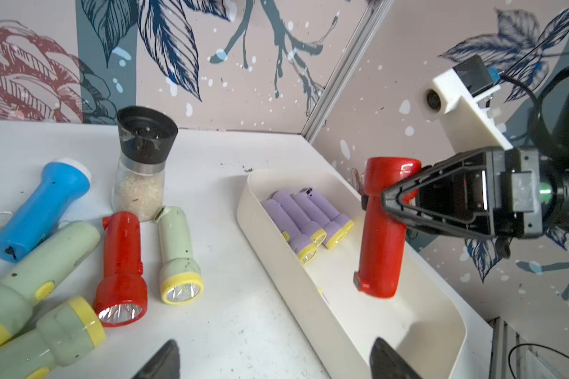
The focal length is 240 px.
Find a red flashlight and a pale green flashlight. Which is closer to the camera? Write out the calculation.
Red flashlight: at (120, 303), depth ≈ 22.0 cm
Pale green flashlight: at (180, 273), depth ≈ 26.2 cm
Comparison: 22.0 < 26.2
Answer: red flashlight
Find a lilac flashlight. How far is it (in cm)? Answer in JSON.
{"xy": [305, 249], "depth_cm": 37.7}
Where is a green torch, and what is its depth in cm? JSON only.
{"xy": [72, 325], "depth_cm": 19.2}
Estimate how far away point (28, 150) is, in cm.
33.1
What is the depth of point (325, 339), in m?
0.291
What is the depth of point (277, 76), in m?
0.655
